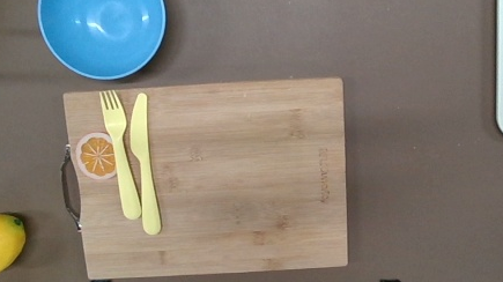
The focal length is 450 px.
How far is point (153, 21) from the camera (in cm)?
49.9
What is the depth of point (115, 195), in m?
0.544
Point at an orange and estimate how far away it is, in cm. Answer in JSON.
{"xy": [95, 155], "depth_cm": 53.3}
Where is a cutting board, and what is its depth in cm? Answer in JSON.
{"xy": [250, 156], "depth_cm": 53.8}
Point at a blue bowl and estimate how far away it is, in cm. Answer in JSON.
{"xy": [101, 2], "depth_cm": 50.3}
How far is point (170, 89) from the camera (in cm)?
52.5
